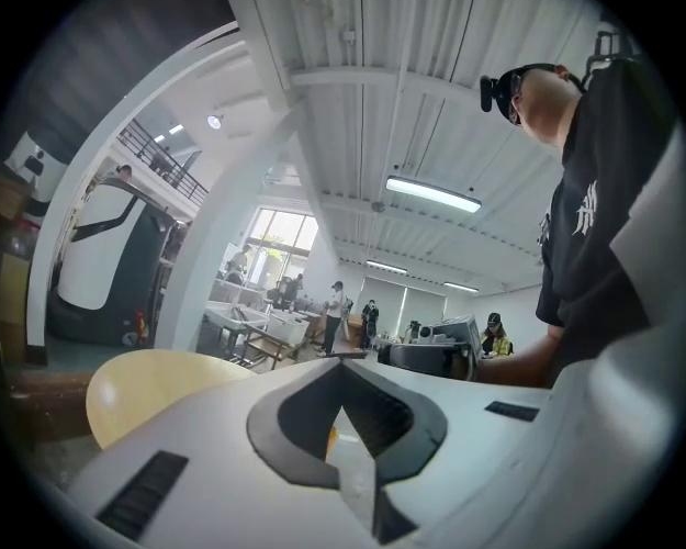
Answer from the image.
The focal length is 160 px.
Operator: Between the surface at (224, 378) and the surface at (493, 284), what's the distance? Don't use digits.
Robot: five hundred thirty-nine centimetres
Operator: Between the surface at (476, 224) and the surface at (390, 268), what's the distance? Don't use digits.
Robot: two hundred twelve centimetres
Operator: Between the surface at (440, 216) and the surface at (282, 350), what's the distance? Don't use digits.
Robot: two hundred eighty-four centimetres
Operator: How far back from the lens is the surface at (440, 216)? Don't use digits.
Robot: two hundred forty-one centimetres
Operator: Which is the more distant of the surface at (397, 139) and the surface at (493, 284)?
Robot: the surface at (493, 284)
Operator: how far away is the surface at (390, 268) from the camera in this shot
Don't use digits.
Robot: three hundred ninety-five centimetres
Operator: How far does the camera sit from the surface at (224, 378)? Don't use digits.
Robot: forty-six centimetres
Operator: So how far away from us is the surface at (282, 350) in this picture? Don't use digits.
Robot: one hundred one centimetres
